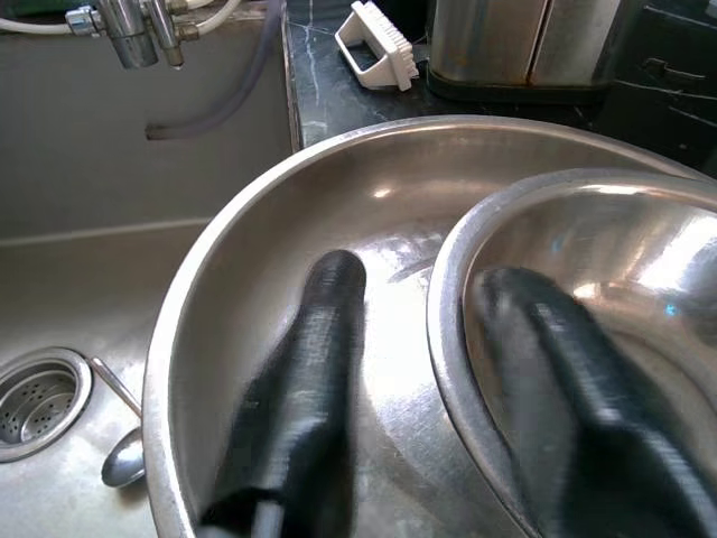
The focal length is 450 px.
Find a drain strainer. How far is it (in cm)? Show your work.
Position in the image: (46, 383)
Endpoints: (45, 349), (45, 445)
Size in pixels = 445 − 349 = 96 px
Actual size ≈ 8.9 cm
Depth = focal length × actual size / size in pixels = 450 × 8.9 / 96 = 41.7 cm
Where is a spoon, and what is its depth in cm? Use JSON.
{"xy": [123, 467], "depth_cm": 35.5}
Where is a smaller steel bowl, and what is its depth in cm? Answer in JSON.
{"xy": [625, 240], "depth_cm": 13.8}
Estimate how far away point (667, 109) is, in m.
0.249
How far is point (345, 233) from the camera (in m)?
0.167
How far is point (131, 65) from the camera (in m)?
0.283
